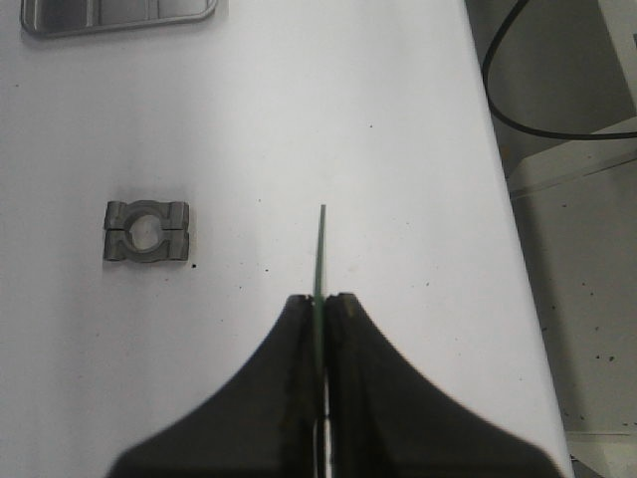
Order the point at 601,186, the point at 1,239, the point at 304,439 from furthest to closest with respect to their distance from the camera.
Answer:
the point at 601,186, the point at 1,239, the point at 304,439

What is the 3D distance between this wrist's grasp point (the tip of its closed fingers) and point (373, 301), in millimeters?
207

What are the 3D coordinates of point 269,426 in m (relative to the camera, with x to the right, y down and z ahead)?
(-0.006, 0.026, 0.062)

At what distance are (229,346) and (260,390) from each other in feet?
0.830

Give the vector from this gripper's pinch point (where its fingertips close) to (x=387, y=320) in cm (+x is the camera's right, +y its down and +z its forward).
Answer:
(4.4, 3.2, 19.9)

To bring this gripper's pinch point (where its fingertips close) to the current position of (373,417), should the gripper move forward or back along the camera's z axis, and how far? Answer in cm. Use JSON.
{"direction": "back", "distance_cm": 5.2}

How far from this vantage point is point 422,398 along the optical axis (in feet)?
0.229

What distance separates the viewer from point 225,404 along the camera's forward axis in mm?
69

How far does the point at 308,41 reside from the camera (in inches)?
14.46

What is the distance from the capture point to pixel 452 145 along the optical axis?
34.3 centimetres

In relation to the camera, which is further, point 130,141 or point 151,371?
point 130,141

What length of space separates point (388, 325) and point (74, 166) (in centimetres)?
24.3

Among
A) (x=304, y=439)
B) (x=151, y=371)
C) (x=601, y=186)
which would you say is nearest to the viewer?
(x=304, y=439)

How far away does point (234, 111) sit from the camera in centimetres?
35.5

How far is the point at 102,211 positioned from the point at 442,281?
9.25 inches

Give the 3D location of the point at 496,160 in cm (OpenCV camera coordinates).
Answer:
(12.2, -4.0, 34.1)

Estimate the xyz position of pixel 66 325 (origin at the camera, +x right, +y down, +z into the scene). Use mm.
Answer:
(-164, 69, 321)

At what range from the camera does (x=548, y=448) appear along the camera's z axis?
29.4cm

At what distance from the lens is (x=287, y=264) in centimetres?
32.6

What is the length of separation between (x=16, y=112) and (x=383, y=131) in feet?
0.874

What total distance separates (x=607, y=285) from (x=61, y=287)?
0.615 metres

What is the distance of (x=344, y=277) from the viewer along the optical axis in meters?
0.323

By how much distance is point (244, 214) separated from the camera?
1.102 ft

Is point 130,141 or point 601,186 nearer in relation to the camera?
point 130,141

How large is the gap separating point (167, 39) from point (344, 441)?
1.185ft

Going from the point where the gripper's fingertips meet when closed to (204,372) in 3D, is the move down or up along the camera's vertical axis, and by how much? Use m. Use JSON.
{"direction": "down", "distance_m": 0.064}

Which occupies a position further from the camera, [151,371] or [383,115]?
[383,115]
